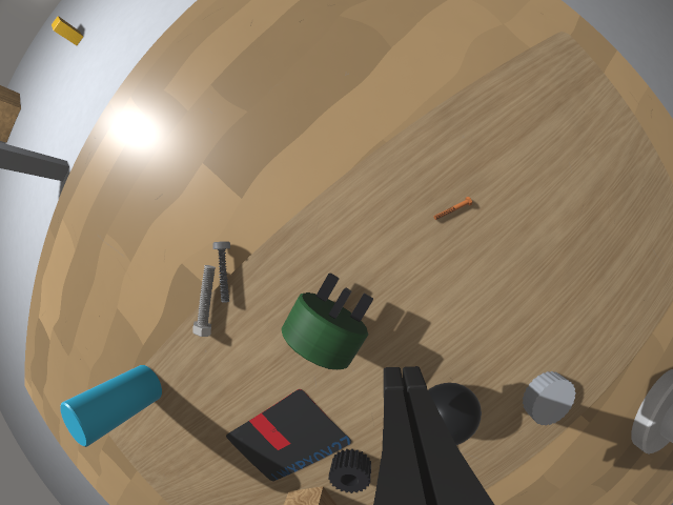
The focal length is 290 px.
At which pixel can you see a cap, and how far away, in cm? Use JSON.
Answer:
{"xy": [549, 398], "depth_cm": 13.6}

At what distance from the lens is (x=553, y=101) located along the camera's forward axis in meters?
0.148

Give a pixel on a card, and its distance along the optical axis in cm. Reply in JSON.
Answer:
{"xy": [288, 437], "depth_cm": 17.9}

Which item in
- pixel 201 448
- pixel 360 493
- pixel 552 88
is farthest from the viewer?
pixel 201 448

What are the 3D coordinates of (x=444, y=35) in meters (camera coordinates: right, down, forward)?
(0.072, -0.160, 0.162)

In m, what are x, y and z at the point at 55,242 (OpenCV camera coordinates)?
(-0.322, -0.011, 0.225)

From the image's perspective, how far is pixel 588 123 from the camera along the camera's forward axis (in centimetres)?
14.3

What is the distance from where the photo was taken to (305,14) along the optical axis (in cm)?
17.8

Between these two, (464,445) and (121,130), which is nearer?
(464,445)

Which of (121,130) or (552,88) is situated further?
(121,130)

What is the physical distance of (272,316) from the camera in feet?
0.588

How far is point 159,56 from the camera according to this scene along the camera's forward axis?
200 millimetres

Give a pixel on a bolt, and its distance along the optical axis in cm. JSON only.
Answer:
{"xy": [454, 207], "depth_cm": 15.8}

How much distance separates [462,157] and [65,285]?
38.7cm

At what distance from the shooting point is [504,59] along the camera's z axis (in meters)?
0.155

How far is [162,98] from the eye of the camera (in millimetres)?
197

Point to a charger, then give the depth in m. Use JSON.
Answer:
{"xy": [325, 328], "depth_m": 0.131}

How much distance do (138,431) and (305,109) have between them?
1.056ft

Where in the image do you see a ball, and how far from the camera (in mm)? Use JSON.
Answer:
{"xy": [457, 409], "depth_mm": 128}

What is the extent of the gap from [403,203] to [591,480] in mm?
322

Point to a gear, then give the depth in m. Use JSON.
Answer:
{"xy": [353, 466], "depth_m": 0.154}

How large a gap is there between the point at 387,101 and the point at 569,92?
14.4 cm

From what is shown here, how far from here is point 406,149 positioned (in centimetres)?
16.6
